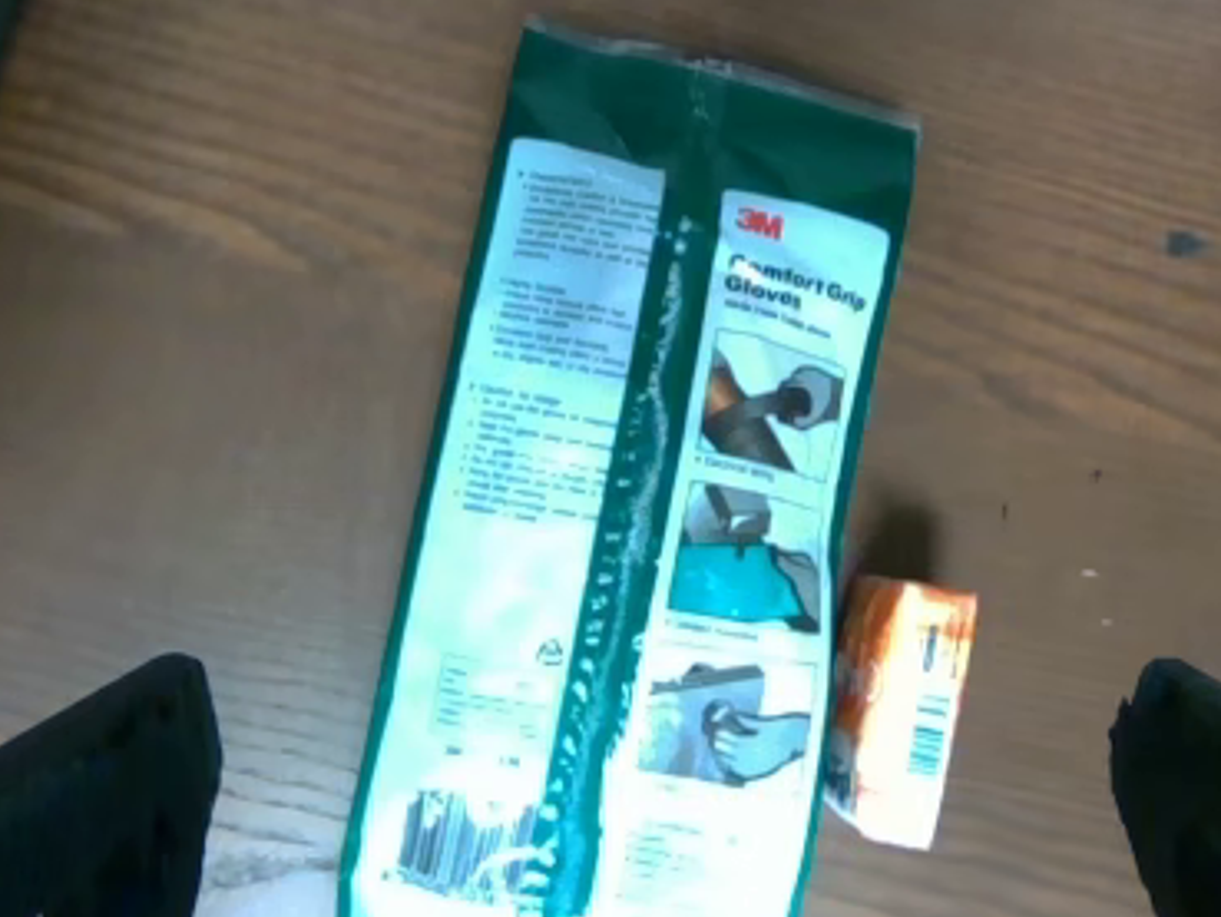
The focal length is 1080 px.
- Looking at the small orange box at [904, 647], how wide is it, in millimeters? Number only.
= 36
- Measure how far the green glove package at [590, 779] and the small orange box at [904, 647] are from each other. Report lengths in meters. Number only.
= 0.100
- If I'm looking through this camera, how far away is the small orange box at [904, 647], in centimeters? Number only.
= 32.1
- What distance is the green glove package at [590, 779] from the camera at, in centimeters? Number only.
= 31.0
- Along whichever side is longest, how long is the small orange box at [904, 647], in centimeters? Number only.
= 7.4
